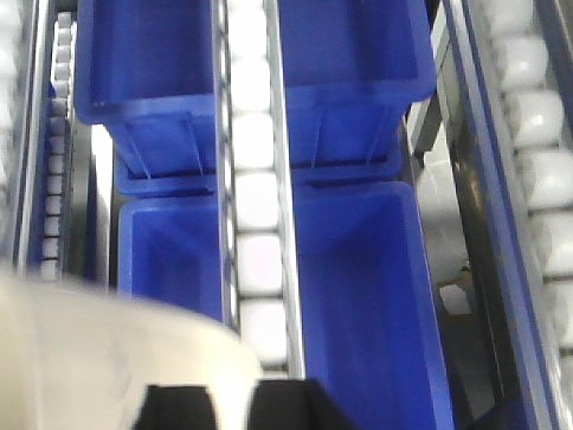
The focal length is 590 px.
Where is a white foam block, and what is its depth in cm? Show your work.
Pixel: (566, 238)
Edges: (562, 212), (569, 273)
Size in the image = √((569 − 562)² + (273 − 212)²) = 61 px
Real size ≈ 3.0 cm
Depth = focal length × real size / size in the image = 590 × 3.0 / 61 = 29.0 cm
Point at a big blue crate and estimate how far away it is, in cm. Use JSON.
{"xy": [368, 319], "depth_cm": 80.3}
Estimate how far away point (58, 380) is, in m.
0.133
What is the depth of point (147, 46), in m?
0.735
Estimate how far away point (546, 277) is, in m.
0.289
